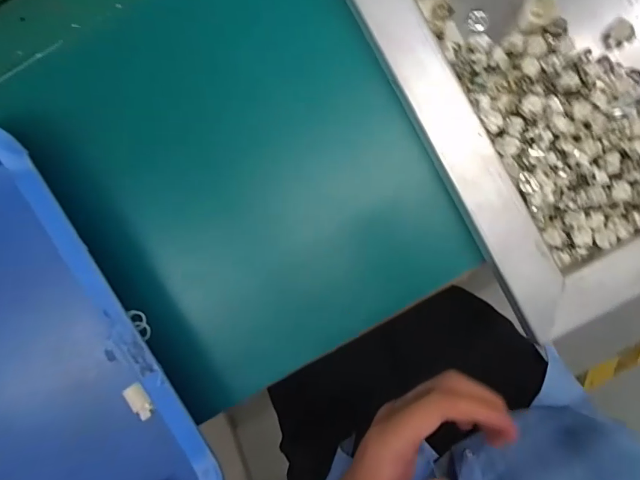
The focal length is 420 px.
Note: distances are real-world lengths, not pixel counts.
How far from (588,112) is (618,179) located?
0.053 m

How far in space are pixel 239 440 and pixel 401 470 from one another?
96.7 centimetres

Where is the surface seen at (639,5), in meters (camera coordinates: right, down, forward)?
(0.235, -0.172, 0.290)

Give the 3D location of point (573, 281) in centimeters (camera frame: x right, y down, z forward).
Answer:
(17.8, 2.9, 28.1)

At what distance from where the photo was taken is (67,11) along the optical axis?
1.099ft

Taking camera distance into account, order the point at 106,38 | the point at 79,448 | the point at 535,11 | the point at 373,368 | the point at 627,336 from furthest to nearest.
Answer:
the point at 627,336
the point at 79,448
the point at 373,368
the point at 106,38
the point at 535,11

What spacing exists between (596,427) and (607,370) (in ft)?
2.857

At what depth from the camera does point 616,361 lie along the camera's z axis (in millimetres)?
1002

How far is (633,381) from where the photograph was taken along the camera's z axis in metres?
1.005

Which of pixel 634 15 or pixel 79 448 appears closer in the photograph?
pixel 634 15

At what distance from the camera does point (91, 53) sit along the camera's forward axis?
1.083 feet

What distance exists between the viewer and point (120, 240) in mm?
336

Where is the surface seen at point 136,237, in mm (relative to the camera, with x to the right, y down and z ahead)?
(-144, -2, 347)

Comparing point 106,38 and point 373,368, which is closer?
point 106,38

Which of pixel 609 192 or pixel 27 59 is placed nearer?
pixel 609 192

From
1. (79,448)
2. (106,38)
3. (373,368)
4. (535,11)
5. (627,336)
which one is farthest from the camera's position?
(627,336)

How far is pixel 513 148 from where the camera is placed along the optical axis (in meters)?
0.288

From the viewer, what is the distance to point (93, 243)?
1.046 ft

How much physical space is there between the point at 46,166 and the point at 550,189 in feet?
1.153

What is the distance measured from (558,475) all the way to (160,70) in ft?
1.456

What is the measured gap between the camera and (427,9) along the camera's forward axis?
303mm

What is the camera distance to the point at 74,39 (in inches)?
13.15

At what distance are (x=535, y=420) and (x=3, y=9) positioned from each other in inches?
21.25
